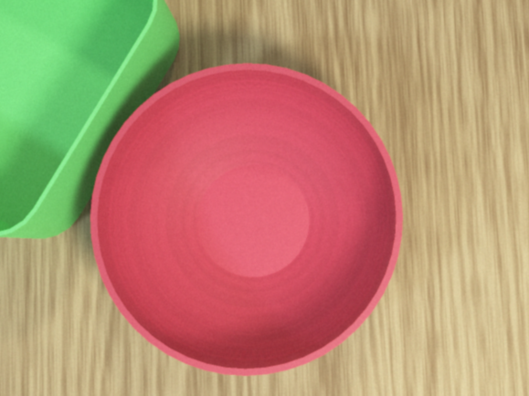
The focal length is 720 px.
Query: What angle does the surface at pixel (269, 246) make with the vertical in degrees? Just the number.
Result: 90
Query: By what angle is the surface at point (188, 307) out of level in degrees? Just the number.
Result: 46
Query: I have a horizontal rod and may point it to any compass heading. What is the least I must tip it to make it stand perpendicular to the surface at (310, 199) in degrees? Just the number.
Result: 60
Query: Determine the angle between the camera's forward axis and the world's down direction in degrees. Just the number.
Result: 5
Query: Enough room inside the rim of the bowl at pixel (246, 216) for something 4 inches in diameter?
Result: yep
